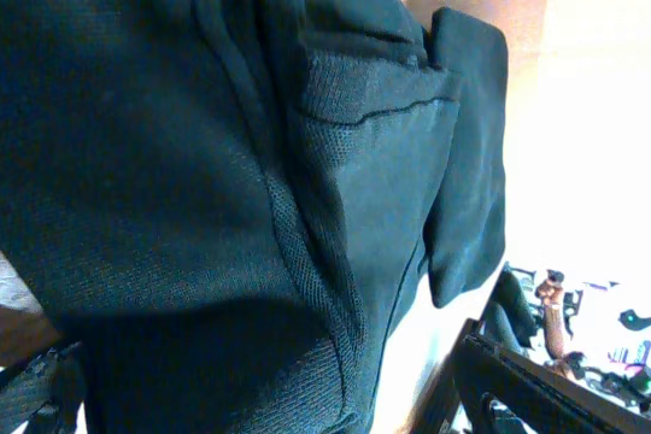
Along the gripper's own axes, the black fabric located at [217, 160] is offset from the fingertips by thirteen millimetres to the left, forty millimetres up and twenty-eight millimetres forward.
